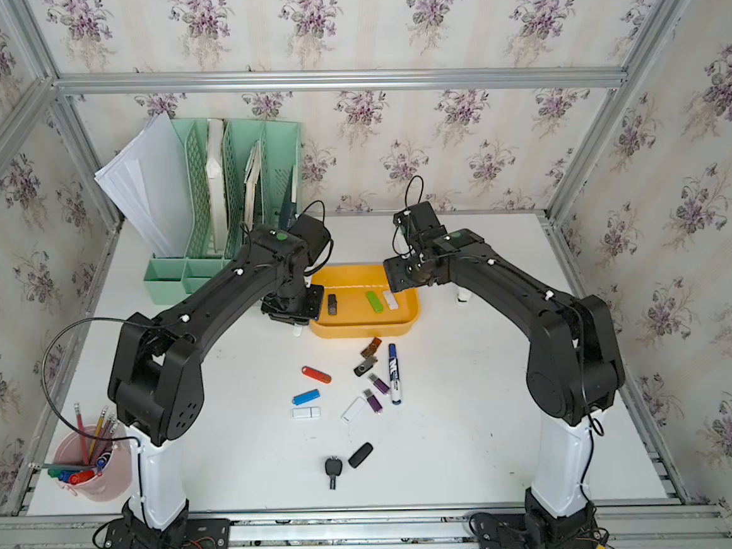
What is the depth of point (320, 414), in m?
0.887
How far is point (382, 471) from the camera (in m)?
0.825
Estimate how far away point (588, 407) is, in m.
0.558
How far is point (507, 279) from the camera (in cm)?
60.5
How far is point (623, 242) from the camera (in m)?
1.027
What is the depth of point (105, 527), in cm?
75.0
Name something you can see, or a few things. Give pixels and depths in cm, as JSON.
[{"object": "blue usb drive", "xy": [312, 395], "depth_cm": 91.2}, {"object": "red usb drive", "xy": [313, 373], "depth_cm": 94.5}, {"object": "white paper stack", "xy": [151, 177], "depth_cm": 96.0}, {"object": "small white usb drive", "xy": [297, 413], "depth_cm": 88.2}, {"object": "black oval usb drive", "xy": [366, 448], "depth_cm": 84.6}, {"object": "white book in organizer", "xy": [215, 170], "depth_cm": 94.5}]
